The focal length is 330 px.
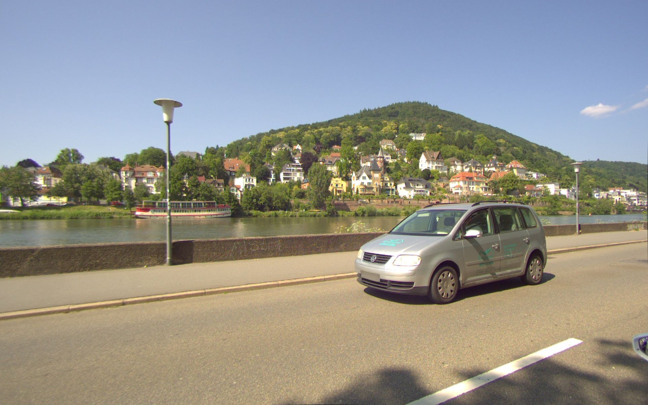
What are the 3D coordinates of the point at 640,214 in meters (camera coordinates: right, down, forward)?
(28.38, 0.85, 30.01)

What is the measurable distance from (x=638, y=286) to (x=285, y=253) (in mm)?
8087

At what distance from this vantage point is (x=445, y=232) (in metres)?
6.17

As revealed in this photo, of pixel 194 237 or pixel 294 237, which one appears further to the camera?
pixel 294 237

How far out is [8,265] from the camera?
6.84 m

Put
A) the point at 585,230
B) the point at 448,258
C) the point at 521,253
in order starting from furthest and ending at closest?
the point at 585,230 → the point at 521,253 → the point at 448,258

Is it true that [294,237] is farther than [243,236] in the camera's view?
Yes

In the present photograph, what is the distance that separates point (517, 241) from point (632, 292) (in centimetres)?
199

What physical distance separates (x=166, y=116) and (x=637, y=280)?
11124 millimetres

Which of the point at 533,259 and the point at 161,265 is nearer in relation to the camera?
the point at 533,259

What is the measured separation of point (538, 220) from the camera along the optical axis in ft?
23.4

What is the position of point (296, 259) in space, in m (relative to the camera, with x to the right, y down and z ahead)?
(-0.84, 1.46, 9.31)

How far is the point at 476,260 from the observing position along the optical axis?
599cm

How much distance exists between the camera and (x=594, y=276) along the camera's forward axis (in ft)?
24.1

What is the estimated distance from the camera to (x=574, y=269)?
8216mm

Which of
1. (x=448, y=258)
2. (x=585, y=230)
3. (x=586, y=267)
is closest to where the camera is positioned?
(x=448, y=258)

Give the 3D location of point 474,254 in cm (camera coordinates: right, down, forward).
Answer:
(259, 84, 582)

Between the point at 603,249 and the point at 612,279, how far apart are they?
7.24 metres

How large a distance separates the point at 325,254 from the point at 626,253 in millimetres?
10296

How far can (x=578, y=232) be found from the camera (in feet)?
62.8

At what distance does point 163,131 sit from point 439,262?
706 centimetres

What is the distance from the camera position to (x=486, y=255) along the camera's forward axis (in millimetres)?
5867

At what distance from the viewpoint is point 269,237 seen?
980 cm
